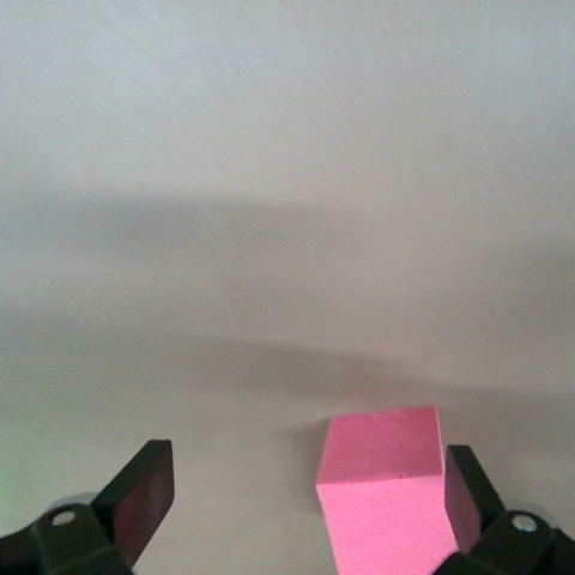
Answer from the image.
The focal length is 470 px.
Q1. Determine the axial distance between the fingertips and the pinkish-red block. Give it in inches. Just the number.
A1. 1.7

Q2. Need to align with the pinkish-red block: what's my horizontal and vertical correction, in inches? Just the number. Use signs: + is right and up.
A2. (+1.2, -1.2)

